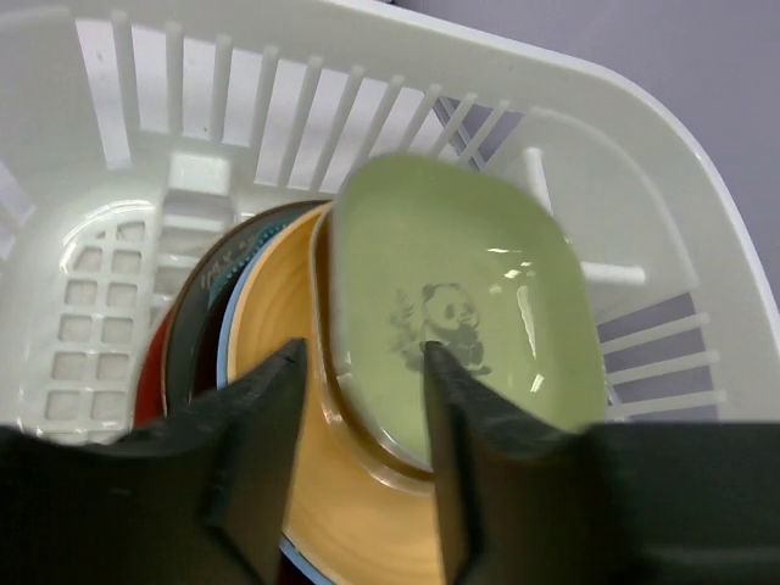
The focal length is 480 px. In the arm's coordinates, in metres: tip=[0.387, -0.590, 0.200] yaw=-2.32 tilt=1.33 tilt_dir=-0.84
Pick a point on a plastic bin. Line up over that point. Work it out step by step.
Plastic bin: pixel (633, 135)
Where the gripper would land: (330, 379)
Error right in the image ≈ 0.172 m
Error up in the image ≈ 0.160 m
Image right, in the arm's axes = (cos(yaw), sin(yaw)) = (cos(-2.32), sin(-2.32)) = (-0.681, -0.732)
Image up, in the arm's axes = (-sin(yaw), cos(yaw)) = (0.732, -0.681)
Move = error right × image right + error up × image up = 0.172 × (-0.681, -0.732) + 0.160 × (0.732, -0.681) = (0.000, -0.235) m
Target = tip + move = (0.387, -0.590) + (0.000, -0.235) = (0.387, -0.825) m
Distance to move = √(0.000² + (-0.235)²) = 0.235 m
Lined up before moving (within 0.02 m)? 0.235 ≥ 0.02, so no
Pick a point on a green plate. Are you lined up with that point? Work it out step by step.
Green plate: pixel (464, 305)
Where the gripper would land: (330, 379)
Error right in the image ≈ 0.068 m
Error up in the image ≈ 0.046 m
Image right, in the arm's axes = (cos(yaw), sin(yaw)) = (cos(-2.32), sin(-2.32)) = (-0.681, -0.732)
Image up, in the arm's axes = (-sin(yaw), cos(yaw)) = (0.732, -0.681)
Move = error right × image right + error up × image up = 0.068 × (-0.681, -0.732) + 0.046 × (0.732, -0.681) = (-0.013, -0.081) m
Target = tip + move = (0.387, -0.590) + (-0.013, -0.081) = (0.374, -0.671) m
Distance to move = √((-0.013)² + (-0.081)²) = 0.082 m
Lined up (within 0.02 m)? 0.082 ≥ 0.02, so no
